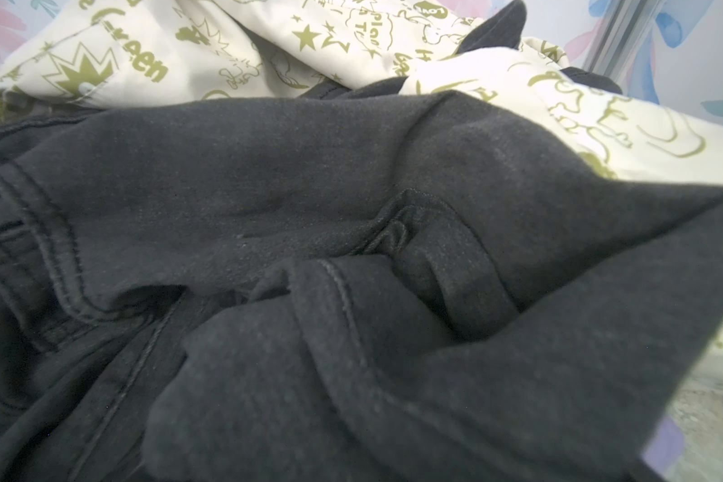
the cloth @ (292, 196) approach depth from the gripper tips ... 5.7 cm
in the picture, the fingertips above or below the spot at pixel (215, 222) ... below
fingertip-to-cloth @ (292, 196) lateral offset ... 4.1 cm to the left
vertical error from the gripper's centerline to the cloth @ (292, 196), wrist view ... 4.2 cm up
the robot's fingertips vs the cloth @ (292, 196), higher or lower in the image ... lower
